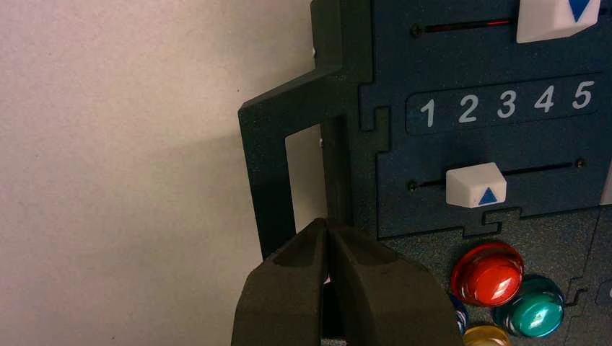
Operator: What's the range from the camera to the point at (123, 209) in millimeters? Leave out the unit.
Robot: 207
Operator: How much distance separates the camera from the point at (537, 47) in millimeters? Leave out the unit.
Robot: 108
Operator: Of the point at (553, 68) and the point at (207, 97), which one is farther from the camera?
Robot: point at (207, 97)
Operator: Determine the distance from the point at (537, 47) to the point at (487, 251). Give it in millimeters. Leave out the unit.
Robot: 83
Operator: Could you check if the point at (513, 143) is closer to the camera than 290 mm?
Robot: yes
